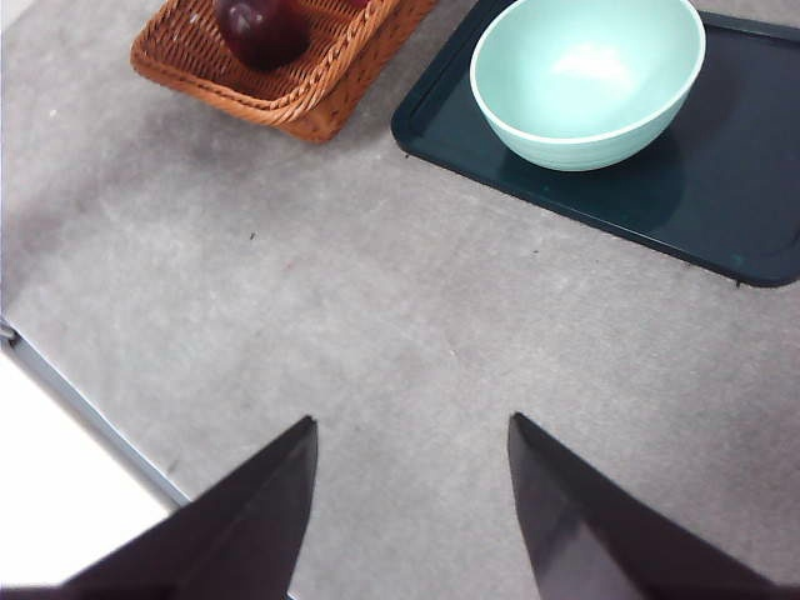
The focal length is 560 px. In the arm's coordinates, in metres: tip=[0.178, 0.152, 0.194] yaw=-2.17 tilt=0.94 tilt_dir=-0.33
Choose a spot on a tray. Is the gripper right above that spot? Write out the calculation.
Tray: at (738, 238)
Where the gripper would land: (537, 535)
Offset right in the picture ≈ 0.119 m
Offset up in the picture ≈ 0.138 m
Picture right, in the arm's axes = (cos(yaw), sin(yaw)) = (cos(-2.17), sin(-2.17)) = (-0.564, -0.826)
Picture up, in the arm's axes = (-sin(yaw), cos(yaw)) = (0.826, -0.564)
Move = offset right * picture right + offset up * picture up = 0.119 * (-0.564, -0.826) + 0.138 * (0.826, -0.564) = (0.047, -0.176) m
New position = tip + move = (0.178, 0.152) + (0.047, -0.176) = (0.225, -0.024) m
Distance to move = sqrt(0.047^2 + (-0.176)^2) = 0.182 m
Lined up (within 0.02 m)? 0.182 >= 0.02, so no
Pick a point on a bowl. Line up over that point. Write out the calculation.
Bowl: at (585, 75)
Where the gripper would land: (537, 535)
Offset right in the picture ≈ 0.062 m
Offset up in the picture ≈ 0.266 m
Picture right, in the arm's axes = (cos(yaw), sin(yaw)) = (cos(-2.17), sin(-2.17)) = (-0.564, -0.826)
Picture up, in the arm's axes = (-sin(yaw), cos(yaw)) = (0.826, -0.564)
Move = offset right * picture right + offset up * picture up = 0.062 * (-0.564, -0.826) + 0.266 * (0.826, -0.564) = (0.185, -0.201) m
New position = tip + move = (0.178, 0.152) + (0.185, -0.201) = (0.363, -0.049) m
Distance to move = sqrt(0.185^2 + (-0.201)^2) = 0.273 m
Already lined up (within 0.02 m)? 0.273 >= 0.02, so no
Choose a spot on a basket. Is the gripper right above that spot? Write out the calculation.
Basket: at (311, 88)
Where the gripper would land: (537, 535)
Offset right in the picture ≈ -0.099 m
Offset up in the picture ≈ 0.251 m
Picture right, in the arm's axes = (cos(yaw), sin(yaw)) = (cos(-2.17), sin(-2.17)) = (-0.564, -0.826)
Picture up, in the arm's axes = (-sin(yaw), cos(yaw)) = (0.826, -0.564)
Move = offset right * picture right + offset up * picture up = -0.099 * (-0.564, -0.826) + 0.251 * (0.826, -0.564) = (0.263, -0.060) m
New position = tip + move = (0.178, 0.152) + (0.263, -0.060) = (0.441, 0.092) m
Distance to move = sqrt(0.263^2 + (-0.060)^2) = 0.270 m
Lined up (within 0.02 m)? 0.270 >= 0.02, so no
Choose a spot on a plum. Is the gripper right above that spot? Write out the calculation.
Plum: at (261, 30)
Where the gripper would land: (537, 535)
Offset right in the picture ≈ -0.153 m
Offset up in the picture ≈ 0.341 m
Picture right, in the arm's axes = (cos(yaw), sin(yaw)) = (cos(-2.17), sin(-2.17)) = (-0.564, -0.826)
Picture up, in the arm's axes = (-sin(yaw), cos(yaw)) = (0.826, -0.564)
Move = offset right * picture right + offset up * picture up = -0.153 * (-0.564, -0.826) + 0.341 * (0.826, -0.564) = (0.368, -0.066) m
New position = tip + move = (0.178, 0.152) + (0.368, -0.066) = (0.546, 0.086) m
Distance to move = sqrt(0.368^2 + (-0.066)^2) = 0.374 m
Lined up (within 0.02 m)? 0.374 >= 0.02, so no
